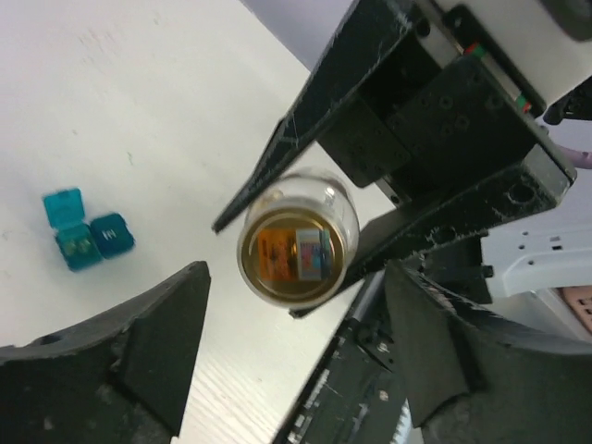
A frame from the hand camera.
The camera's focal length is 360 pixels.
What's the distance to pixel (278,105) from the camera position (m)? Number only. 0.553
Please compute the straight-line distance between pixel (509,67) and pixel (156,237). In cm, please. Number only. 34.2
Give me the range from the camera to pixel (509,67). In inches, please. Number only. 4.9
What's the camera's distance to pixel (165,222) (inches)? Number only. 15.2
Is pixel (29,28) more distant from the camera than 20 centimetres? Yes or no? Yes
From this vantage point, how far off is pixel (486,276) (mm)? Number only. 361
